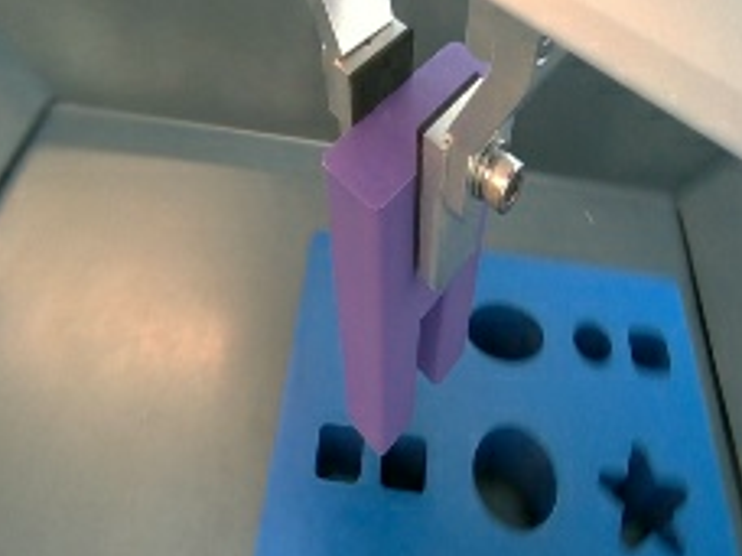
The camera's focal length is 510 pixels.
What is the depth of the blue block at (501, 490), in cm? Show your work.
True size ~ 23.1 cm
Edges: (268, 490), (724, 490)
Apparent size = 724 - 268 = 456 px
Depth = focal length * true size / apparent size = 510 * 23.1 / 456 = 25.8 cm
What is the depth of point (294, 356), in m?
0.282
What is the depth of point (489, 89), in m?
0.101
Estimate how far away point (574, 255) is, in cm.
38.9
